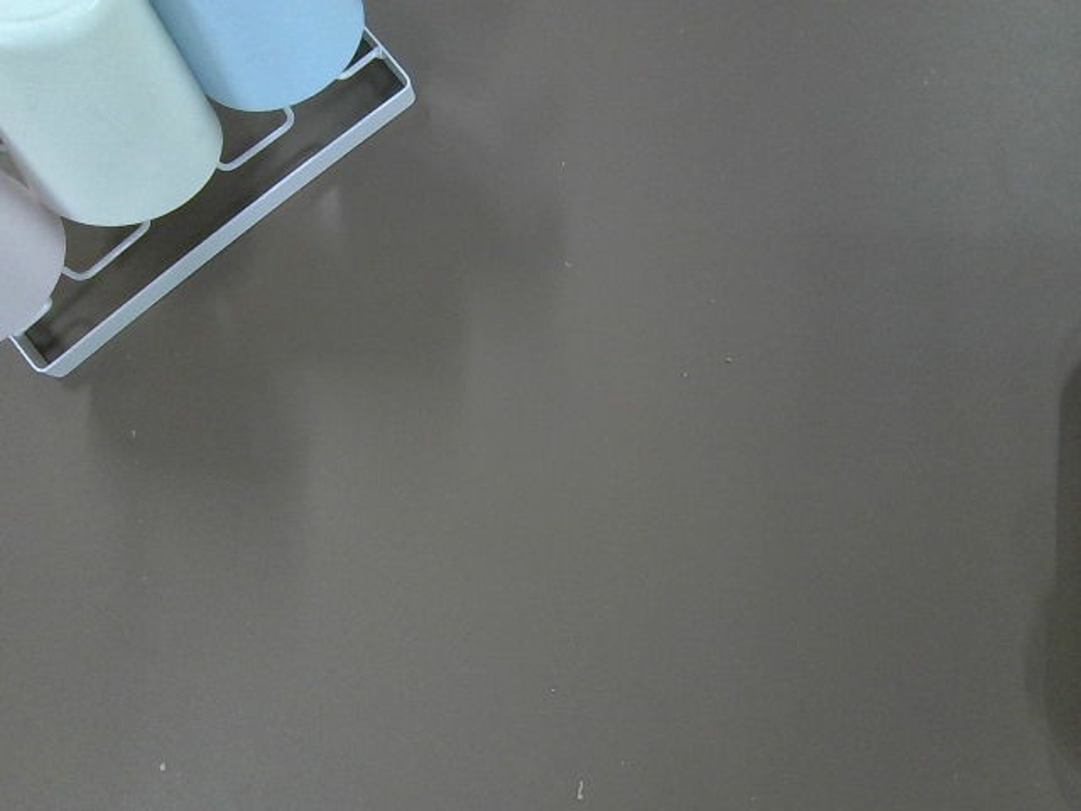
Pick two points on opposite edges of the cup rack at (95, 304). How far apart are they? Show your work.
Actual span ~ 23.1 cm
Edge pixels: (11, 342), (385, 49)
Span in the image = sqrt((385 - 11)**2 + (342 - 49)**2) = 475 px
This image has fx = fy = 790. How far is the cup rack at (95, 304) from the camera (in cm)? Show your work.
Distance = focal length * actual span / span in the image = 790 * 23.1 / 475 = 38.4 cm
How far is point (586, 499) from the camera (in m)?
0.369
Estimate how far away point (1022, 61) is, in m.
0.398
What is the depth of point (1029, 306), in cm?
37.9
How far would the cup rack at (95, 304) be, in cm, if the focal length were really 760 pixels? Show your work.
Distance = focal length * actual span / span in the image = 760 * 23.1 / 475 = 37.0 cm
